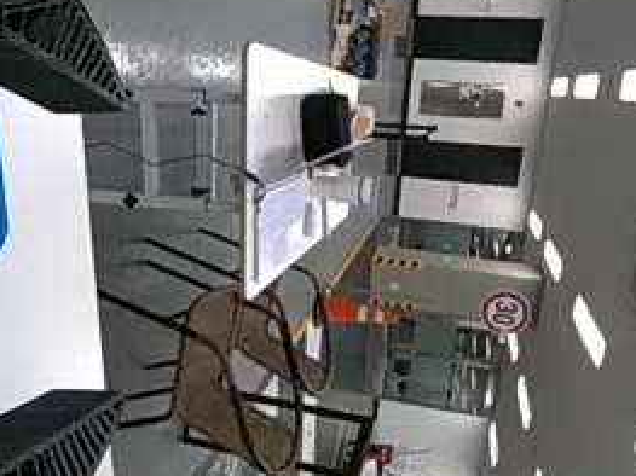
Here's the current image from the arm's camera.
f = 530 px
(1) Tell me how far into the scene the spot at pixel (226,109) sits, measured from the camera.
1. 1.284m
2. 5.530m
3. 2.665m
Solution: 3. 2.665m
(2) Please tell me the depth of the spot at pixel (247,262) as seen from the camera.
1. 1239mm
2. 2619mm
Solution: 1. 1239mm
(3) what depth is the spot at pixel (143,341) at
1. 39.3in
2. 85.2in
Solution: 2. 85.2in
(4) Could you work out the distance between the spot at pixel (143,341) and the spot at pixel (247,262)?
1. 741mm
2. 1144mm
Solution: 2. 1144mm
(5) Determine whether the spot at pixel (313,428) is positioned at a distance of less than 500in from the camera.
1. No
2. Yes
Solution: 2. Yes
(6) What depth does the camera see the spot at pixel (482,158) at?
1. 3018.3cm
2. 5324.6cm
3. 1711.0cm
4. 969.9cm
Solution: 4. 969.9cm
